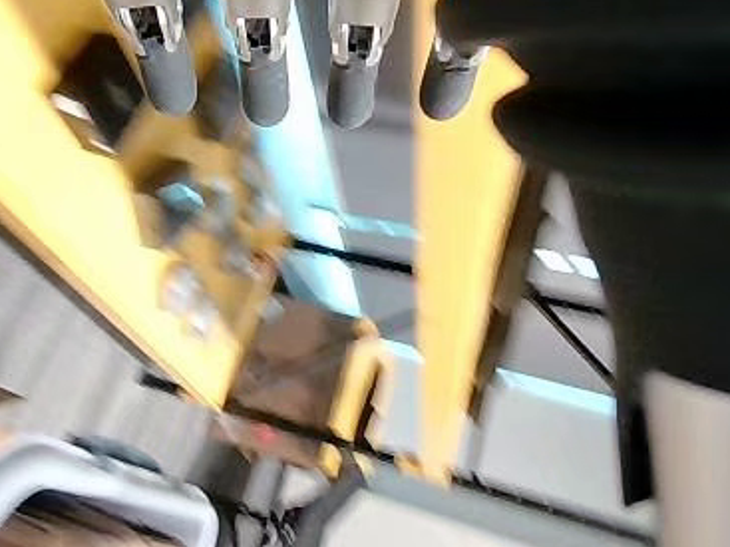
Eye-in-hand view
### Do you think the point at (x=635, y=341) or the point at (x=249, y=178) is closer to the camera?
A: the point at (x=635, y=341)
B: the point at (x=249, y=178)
A

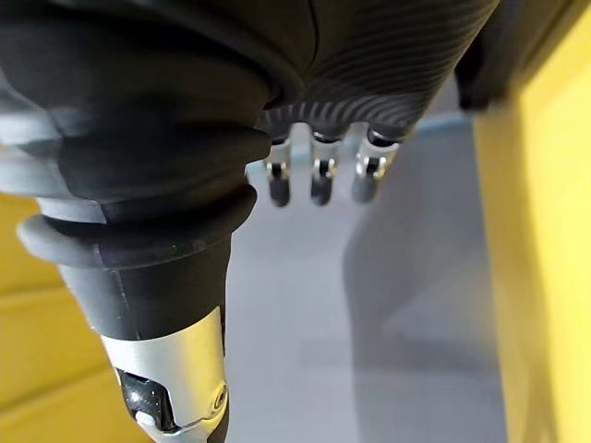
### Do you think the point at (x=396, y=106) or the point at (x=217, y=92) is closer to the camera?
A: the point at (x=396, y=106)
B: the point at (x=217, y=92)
B

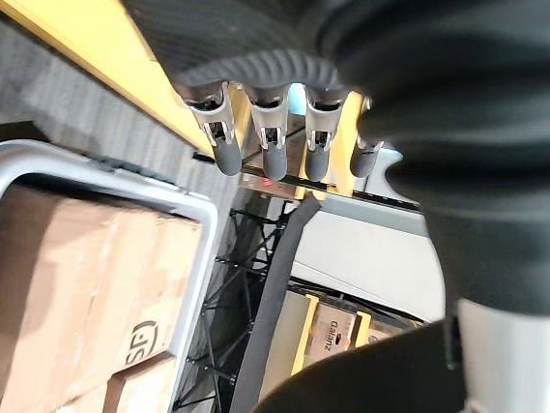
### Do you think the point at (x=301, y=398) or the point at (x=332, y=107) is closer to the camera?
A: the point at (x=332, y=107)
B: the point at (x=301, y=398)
B

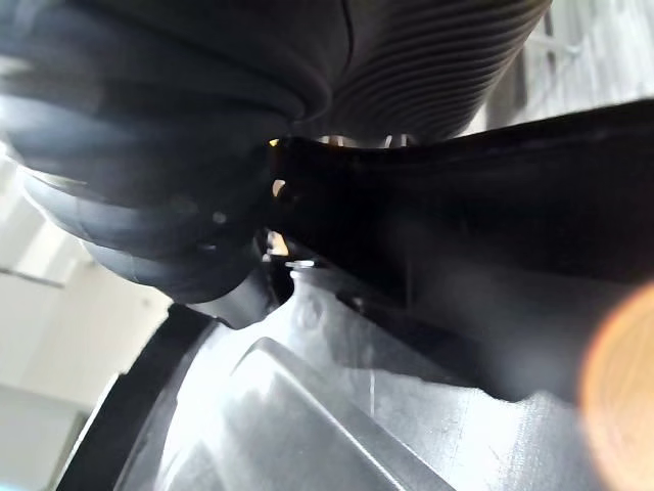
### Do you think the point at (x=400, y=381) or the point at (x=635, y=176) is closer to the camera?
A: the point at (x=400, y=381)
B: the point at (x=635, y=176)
B

